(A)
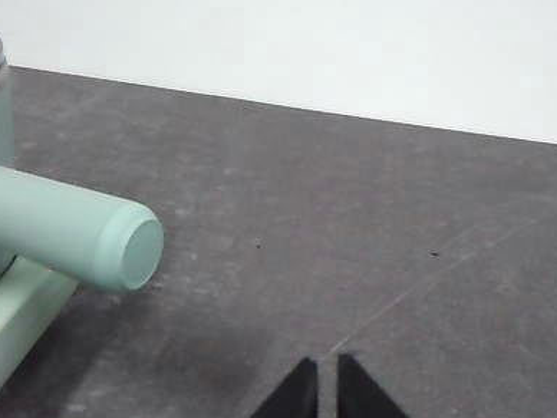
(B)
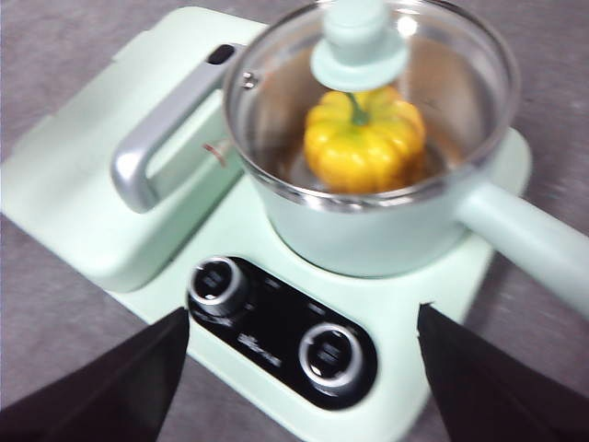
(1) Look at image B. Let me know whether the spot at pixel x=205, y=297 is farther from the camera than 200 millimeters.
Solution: Yep
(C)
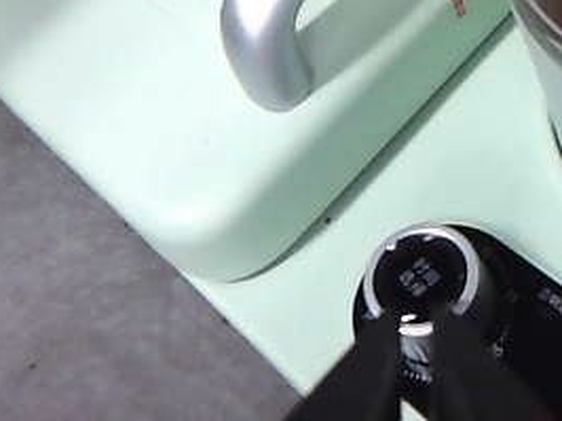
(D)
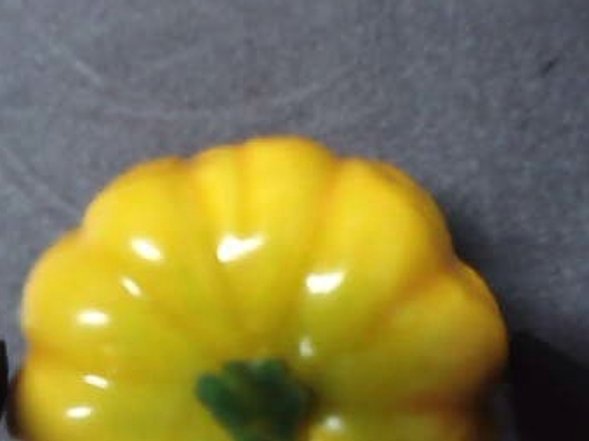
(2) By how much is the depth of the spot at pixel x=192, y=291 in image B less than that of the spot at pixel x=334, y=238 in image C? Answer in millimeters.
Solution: 40 millimeters
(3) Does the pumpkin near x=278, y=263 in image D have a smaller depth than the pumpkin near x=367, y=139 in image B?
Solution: Yep
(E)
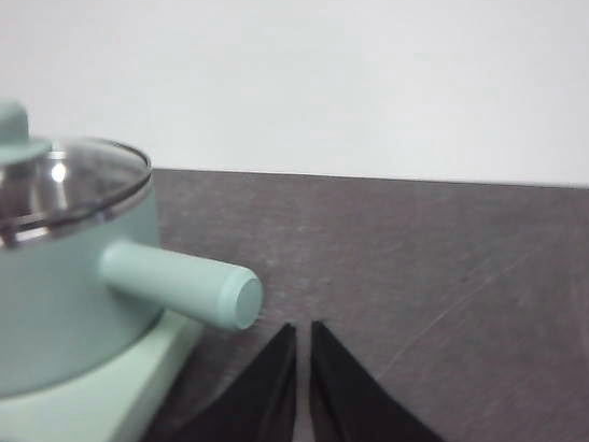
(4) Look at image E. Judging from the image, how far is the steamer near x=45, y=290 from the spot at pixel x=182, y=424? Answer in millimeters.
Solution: Roughly 124 millimeters
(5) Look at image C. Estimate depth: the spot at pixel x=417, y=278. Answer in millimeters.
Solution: Roughly 258 millimeters
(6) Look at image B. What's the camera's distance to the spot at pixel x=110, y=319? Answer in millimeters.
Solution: Roughly 344 millimeters
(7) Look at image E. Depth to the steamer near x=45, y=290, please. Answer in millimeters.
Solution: Roughly 239 millimeters
